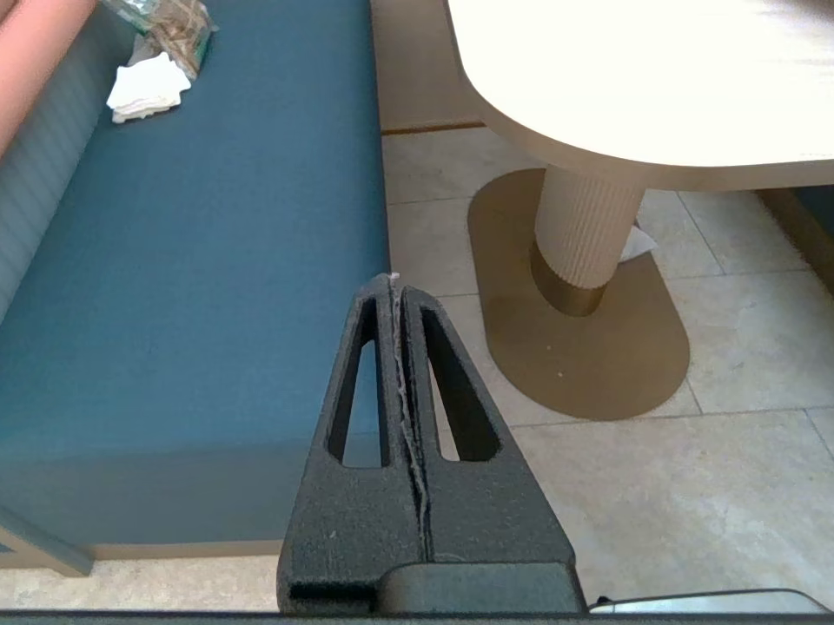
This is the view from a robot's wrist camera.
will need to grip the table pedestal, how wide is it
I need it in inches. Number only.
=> 16.3
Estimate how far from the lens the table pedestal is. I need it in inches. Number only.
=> 45.4
